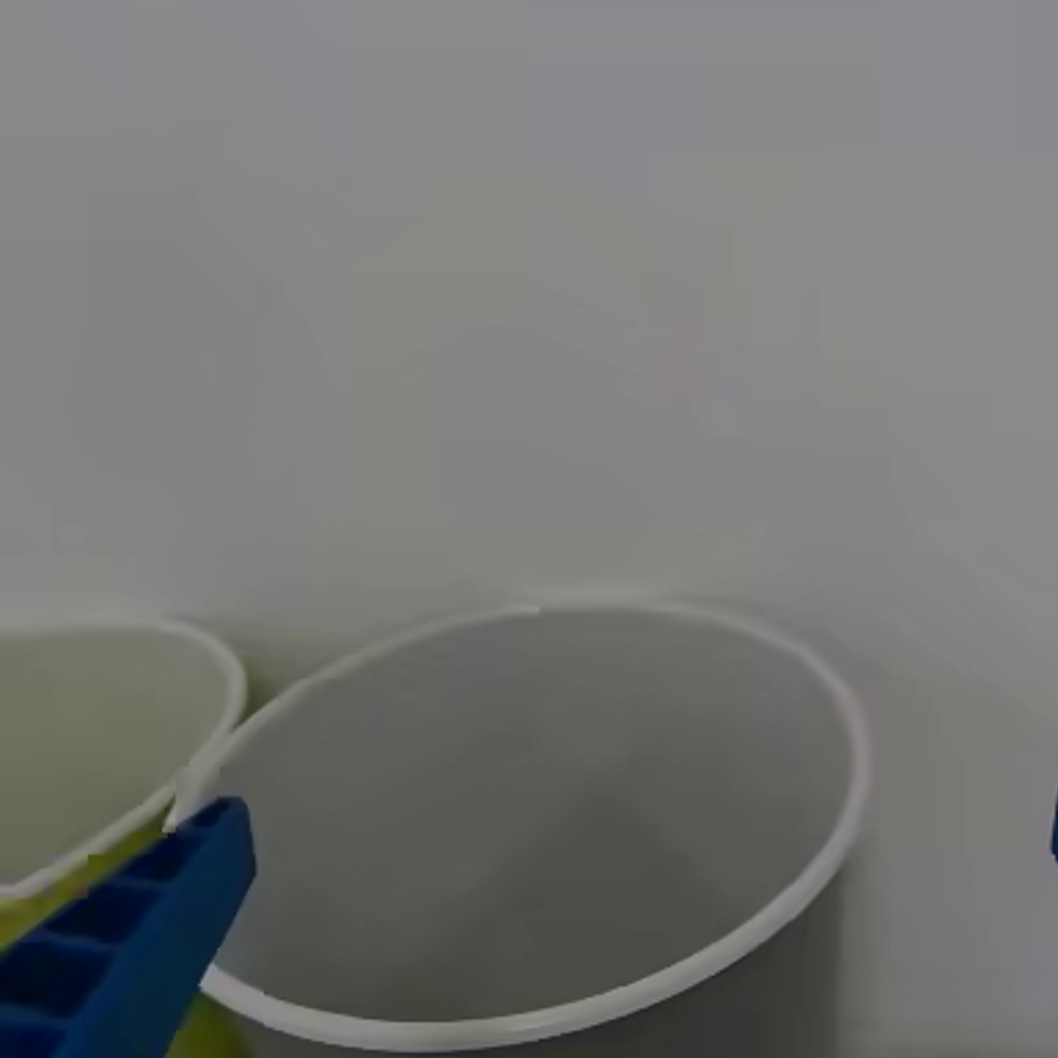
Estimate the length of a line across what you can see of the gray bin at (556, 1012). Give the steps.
True size ≈ 16.7 cm
Edges: (212, 994), (834, 994)
Size in pixels = 834 - 212 = 622 px
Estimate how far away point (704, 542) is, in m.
0.399
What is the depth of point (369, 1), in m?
0.352
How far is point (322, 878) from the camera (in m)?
0.354
